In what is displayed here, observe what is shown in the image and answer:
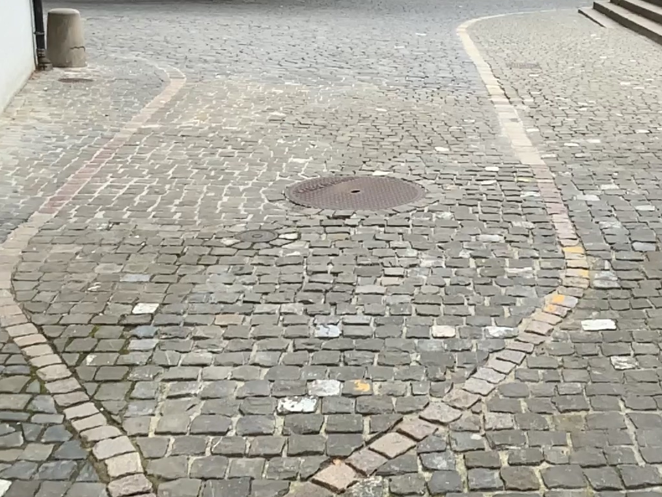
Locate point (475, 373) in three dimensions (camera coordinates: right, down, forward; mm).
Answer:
(461, 400, 3321)

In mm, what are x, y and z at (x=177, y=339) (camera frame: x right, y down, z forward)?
(-517, 308, 3623)

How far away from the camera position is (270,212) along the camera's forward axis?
16.4ft

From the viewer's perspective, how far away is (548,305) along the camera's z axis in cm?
386

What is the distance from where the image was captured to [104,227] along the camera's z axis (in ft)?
15.7

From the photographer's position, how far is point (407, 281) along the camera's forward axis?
4.15 metres

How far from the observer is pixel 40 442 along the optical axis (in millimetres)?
2946

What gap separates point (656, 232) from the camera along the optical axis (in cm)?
467

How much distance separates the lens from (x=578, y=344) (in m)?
3.50

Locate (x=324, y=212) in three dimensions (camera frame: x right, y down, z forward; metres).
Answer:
(-0.03, -0.17, 5.00)

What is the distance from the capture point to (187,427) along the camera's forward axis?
3.02 metres

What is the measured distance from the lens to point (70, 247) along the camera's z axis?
15.0 feet
